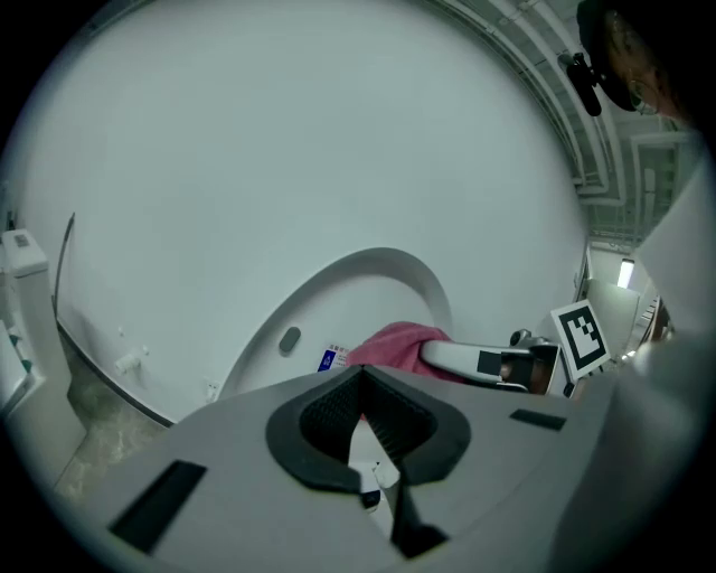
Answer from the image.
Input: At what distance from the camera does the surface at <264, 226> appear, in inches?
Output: 11.8in
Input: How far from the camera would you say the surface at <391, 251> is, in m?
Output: 0.242m
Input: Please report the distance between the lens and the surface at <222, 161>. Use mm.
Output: 255mm
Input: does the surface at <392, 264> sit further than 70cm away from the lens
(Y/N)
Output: N
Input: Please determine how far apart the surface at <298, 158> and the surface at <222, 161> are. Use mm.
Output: 171mm
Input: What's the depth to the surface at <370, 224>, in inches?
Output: 14.6in
